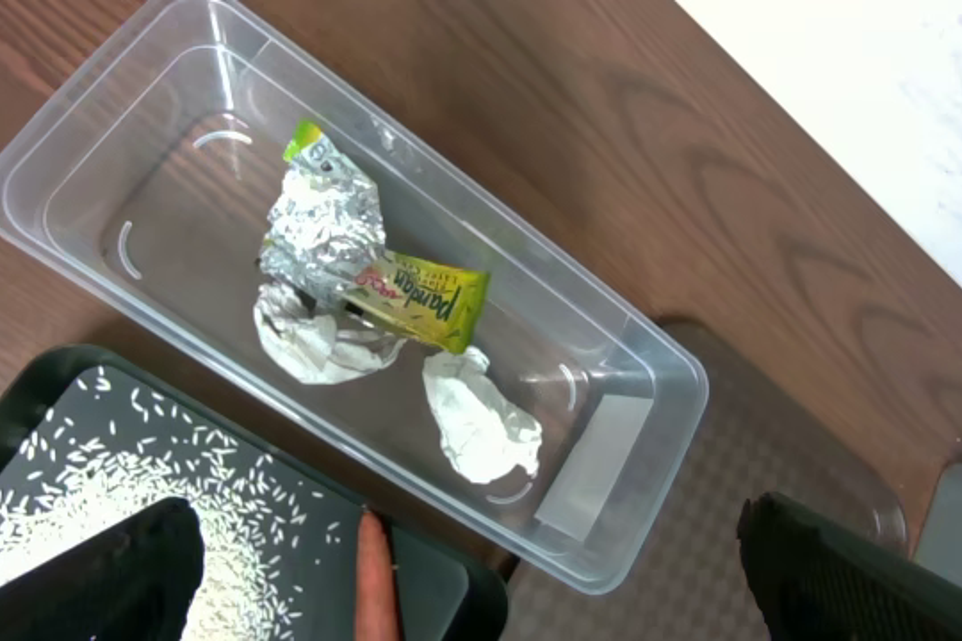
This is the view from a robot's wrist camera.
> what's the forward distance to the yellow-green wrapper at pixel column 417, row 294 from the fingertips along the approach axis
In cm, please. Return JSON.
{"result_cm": 22.5}
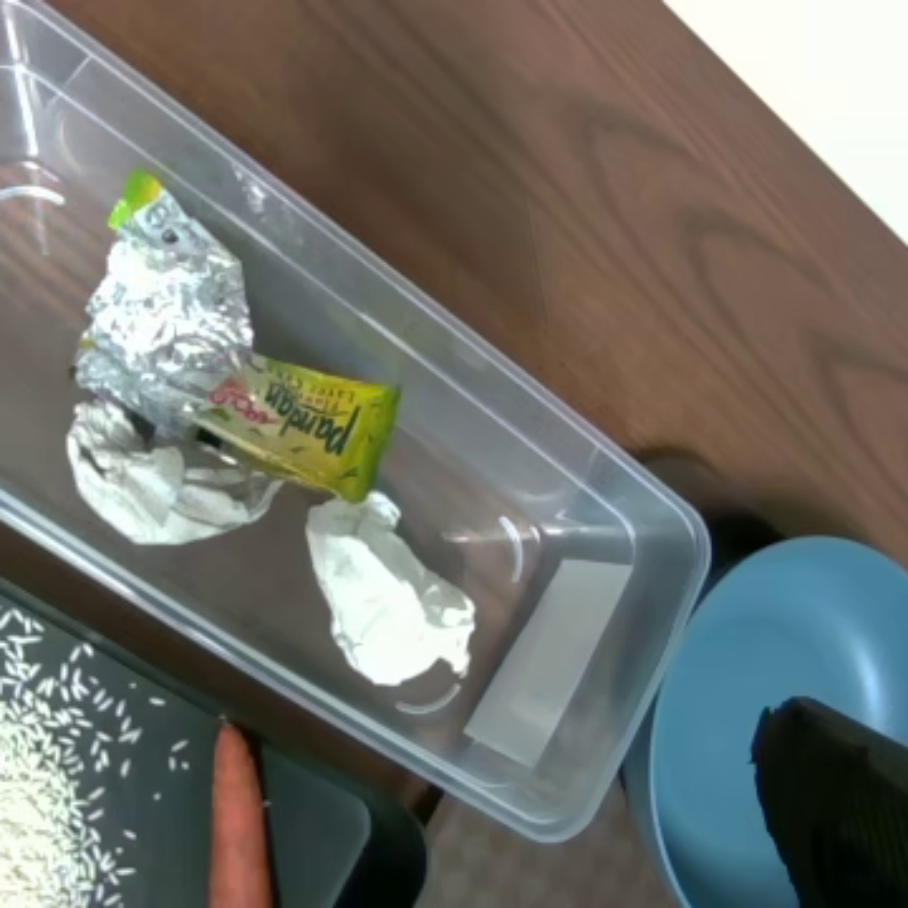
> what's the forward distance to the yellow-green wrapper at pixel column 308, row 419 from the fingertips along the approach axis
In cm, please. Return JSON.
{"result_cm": 22.5}
